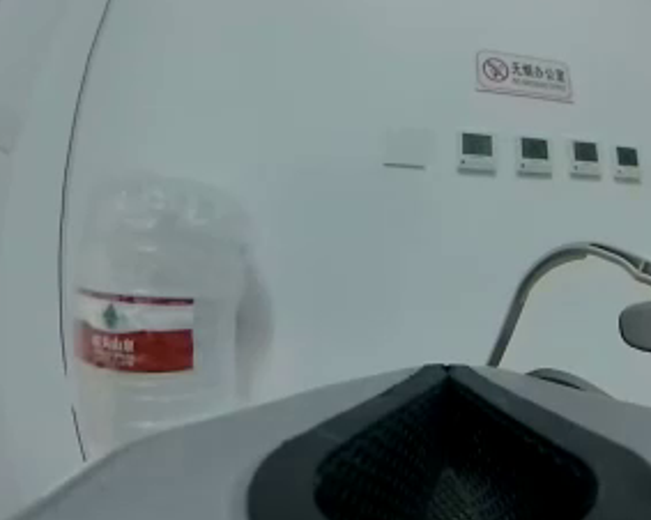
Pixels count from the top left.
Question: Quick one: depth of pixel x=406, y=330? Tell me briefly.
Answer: Close to 66.8 centimetres.

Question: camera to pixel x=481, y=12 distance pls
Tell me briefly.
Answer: Roughly 66.6 centimetres.

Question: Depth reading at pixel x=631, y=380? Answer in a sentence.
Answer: I'd say 58.5 centimetres.

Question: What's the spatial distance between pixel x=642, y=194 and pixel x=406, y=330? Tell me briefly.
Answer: Around 66.2 centimetres, point to point.

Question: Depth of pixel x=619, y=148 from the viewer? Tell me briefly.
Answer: Somewhere near 60.2 centimetres.

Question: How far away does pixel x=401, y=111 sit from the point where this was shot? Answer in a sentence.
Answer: The depth is 68.4 centimetres.

